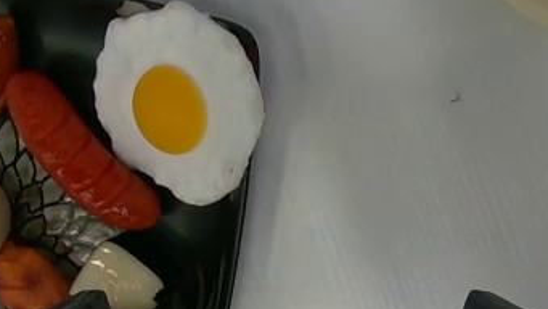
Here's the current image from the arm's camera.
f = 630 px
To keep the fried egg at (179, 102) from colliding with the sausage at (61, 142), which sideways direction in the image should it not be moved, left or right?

Left.

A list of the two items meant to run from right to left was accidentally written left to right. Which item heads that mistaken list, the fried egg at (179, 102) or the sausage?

The sausage.

